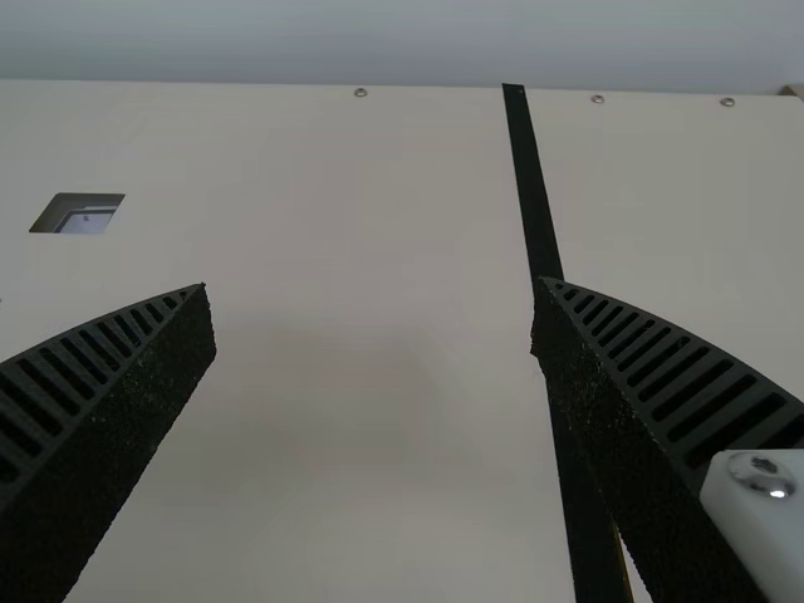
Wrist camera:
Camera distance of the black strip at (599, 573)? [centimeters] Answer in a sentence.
I'd estimate 24.4 cm.
